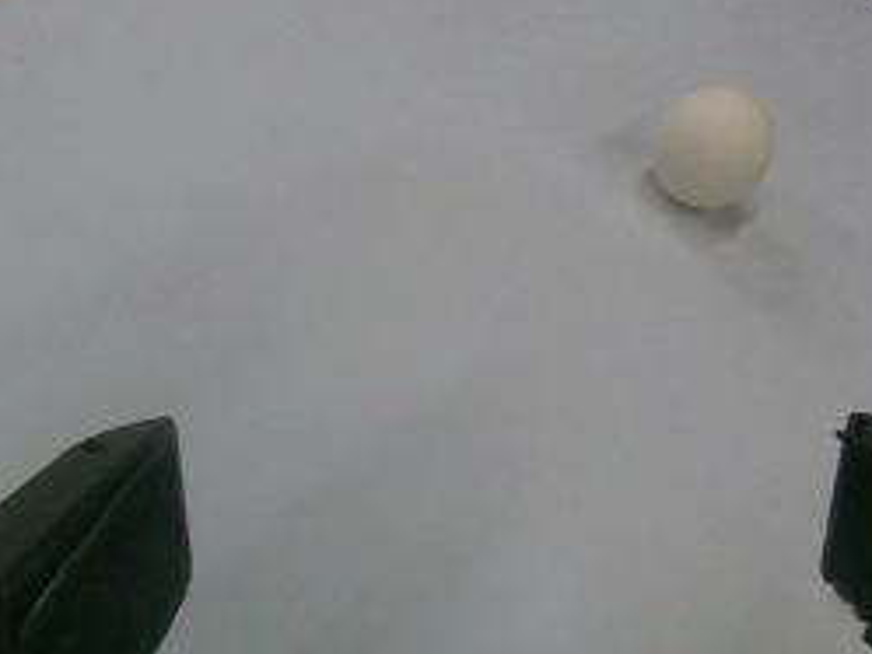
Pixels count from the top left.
The printed ping-pong ball at (716, 134) is roughly 3.7 centimetres across.
From where the picture was taken, the printed ping-pong ball at (716, 134) is about 24.2 centimetres away.
